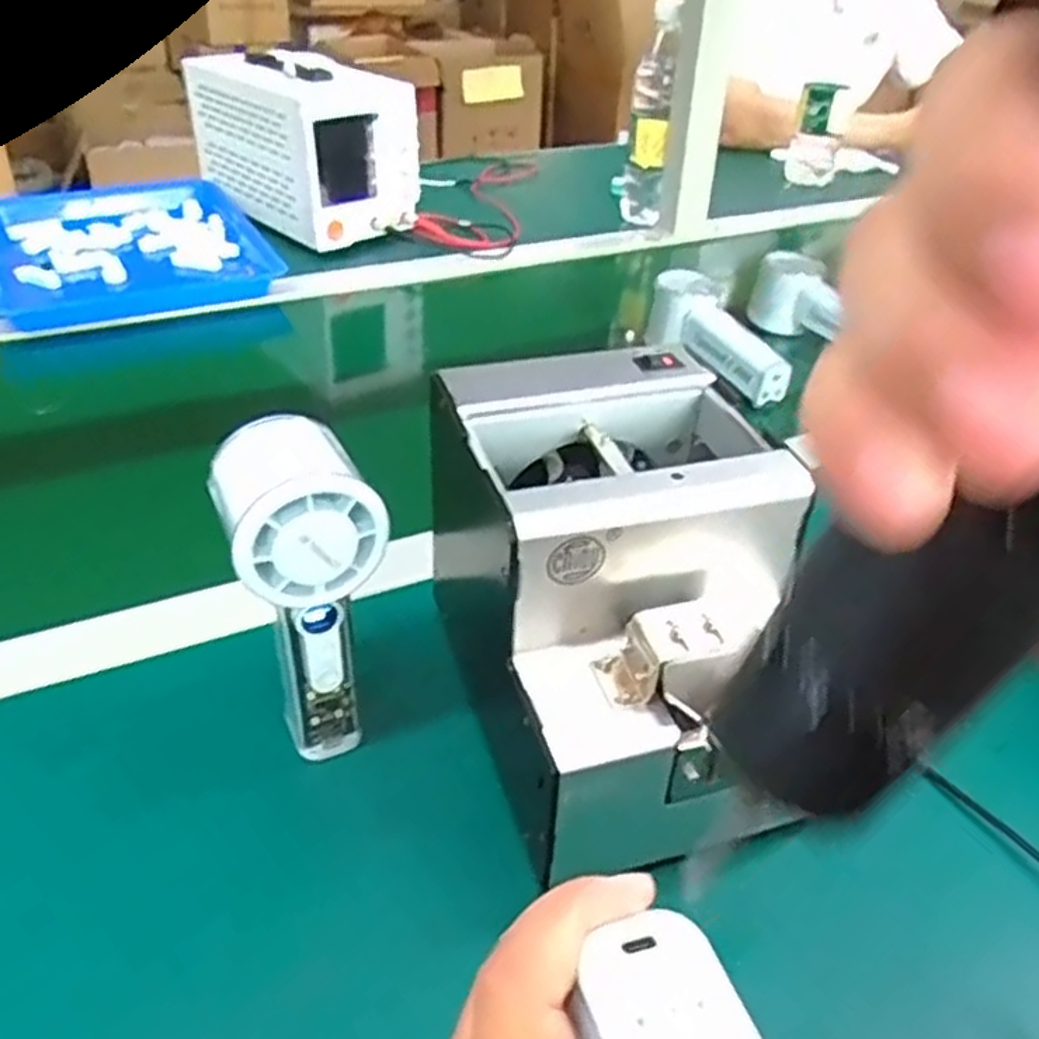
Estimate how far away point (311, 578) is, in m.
0.363
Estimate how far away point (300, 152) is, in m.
0.952
